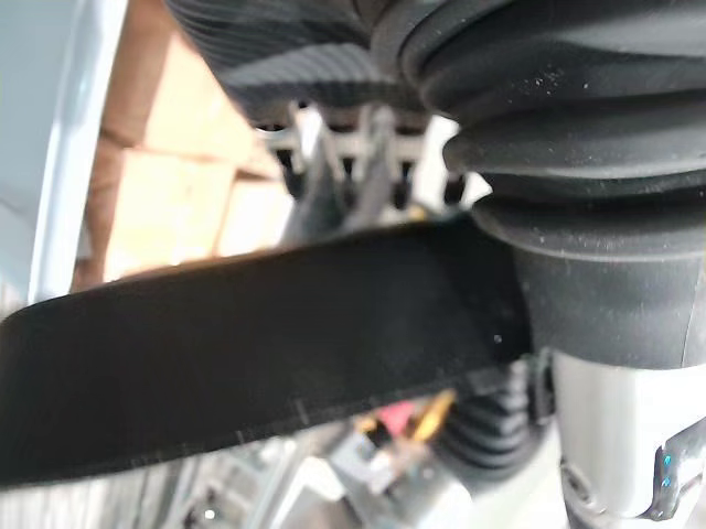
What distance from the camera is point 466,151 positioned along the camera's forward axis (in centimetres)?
7.1

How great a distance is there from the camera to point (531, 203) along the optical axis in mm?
69

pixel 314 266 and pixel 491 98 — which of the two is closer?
pixel 491 98

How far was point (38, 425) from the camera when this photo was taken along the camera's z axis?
0.087m

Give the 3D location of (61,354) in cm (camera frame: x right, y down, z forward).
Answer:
(-8.6, 2.3, 9.5)

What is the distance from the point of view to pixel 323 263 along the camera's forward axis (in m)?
0.124

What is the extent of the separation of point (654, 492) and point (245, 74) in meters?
0.174

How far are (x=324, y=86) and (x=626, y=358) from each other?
108 mm

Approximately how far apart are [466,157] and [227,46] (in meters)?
0.072

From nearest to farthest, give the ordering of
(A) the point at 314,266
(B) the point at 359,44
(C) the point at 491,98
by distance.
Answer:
(C) the point at 491,98 → (B) the point at 359,44 → (A) the point at 314,266

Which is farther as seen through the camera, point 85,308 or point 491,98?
point 85,308

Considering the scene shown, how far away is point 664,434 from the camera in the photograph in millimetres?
83

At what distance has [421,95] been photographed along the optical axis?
0.075 meters

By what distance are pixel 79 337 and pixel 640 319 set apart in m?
0.144

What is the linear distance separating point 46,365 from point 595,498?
17.9cm

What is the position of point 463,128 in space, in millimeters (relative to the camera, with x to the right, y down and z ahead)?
(21, -31, 72)

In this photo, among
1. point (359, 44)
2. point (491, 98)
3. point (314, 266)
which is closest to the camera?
point (491, 98)

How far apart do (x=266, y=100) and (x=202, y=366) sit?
0.086 m

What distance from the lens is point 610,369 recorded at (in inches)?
3.17

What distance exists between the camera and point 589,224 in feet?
0.200

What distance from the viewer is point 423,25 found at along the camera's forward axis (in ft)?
0.200

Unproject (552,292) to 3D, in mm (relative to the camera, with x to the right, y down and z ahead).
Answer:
(44, 4, 79)
